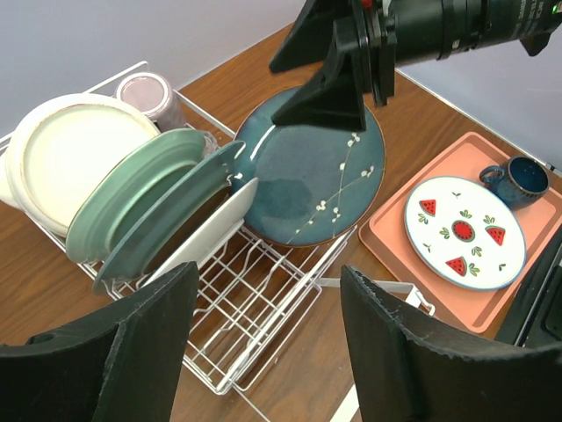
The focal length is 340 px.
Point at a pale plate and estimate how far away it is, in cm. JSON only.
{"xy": [472, 233], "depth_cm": 56.7}
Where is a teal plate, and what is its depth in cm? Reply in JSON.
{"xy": [143, 176], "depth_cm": 32.0}
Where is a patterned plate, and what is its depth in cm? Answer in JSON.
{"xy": [319, 175], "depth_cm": 44.5}
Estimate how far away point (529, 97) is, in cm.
69.1
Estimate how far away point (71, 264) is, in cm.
48.7
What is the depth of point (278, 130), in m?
0.471
